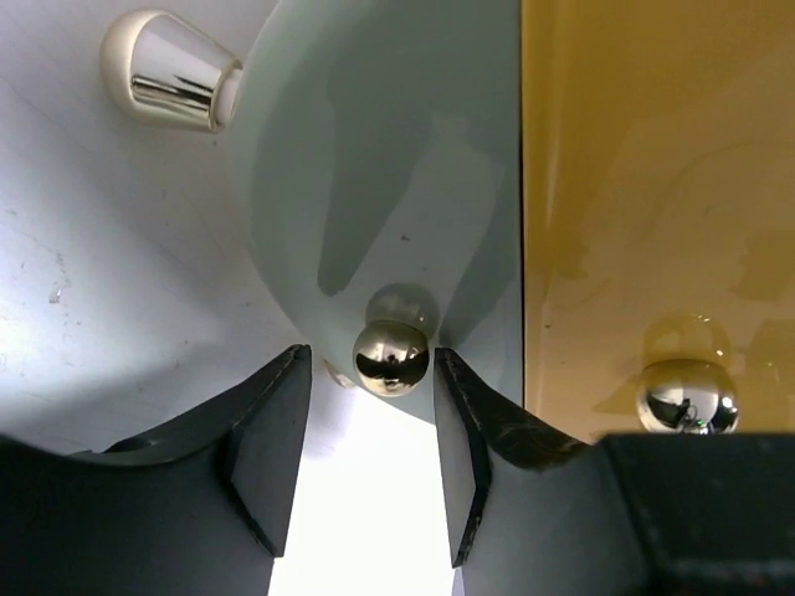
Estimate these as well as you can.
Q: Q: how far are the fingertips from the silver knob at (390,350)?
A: My estimate: 0.021 m.
